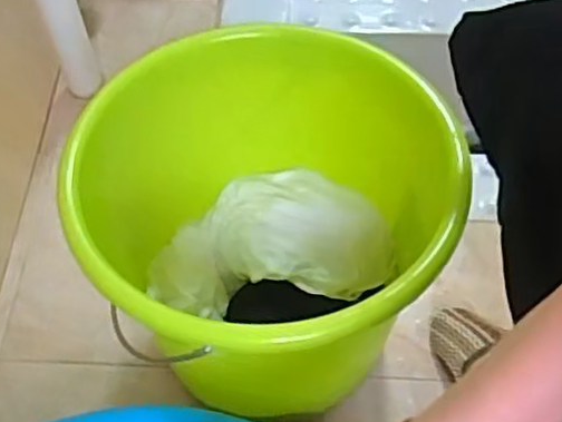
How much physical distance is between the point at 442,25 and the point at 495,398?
0.848 metres

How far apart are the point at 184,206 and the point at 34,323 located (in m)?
0.234

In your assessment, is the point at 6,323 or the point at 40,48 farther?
the point at 40,48

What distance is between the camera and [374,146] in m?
0.720

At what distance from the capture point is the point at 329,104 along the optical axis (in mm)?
694

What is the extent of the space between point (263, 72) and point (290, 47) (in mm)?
32

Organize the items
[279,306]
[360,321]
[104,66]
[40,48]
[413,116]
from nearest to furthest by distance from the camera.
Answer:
[360,321], [413,116], [279,306], [40,48], [104,66]

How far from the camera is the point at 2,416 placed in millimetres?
793

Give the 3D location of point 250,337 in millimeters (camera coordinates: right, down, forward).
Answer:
(-21, 89, 525)

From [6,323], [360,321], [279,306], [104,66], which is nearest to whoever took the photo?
[360,321]

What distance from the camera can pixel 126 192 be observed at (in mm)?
752

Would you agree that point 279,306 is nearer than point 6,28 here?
Yes

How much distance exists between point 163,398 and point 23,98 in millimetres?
411

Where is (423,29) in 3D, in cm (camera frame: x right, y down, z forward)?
(20.8, -26.6, 112.7)

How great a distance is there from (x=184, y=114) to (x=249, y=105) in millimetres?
60

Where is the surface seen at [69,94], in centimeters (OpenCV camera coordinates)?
(-28.9, -15.9, 103.9)

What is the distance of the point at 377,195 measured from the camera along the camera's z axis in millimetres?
754

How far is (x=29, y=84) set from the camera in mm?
947

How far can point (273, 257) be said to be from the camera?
75.5 centimetres

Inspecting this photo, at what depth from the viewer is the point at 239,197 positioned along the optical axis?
2.624ft

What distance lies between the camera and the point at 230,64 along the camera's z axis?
2.185 ft

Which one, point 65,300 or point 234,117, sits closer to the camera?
point 234,117

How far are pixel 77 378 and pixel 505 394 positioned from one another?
560 millimetres
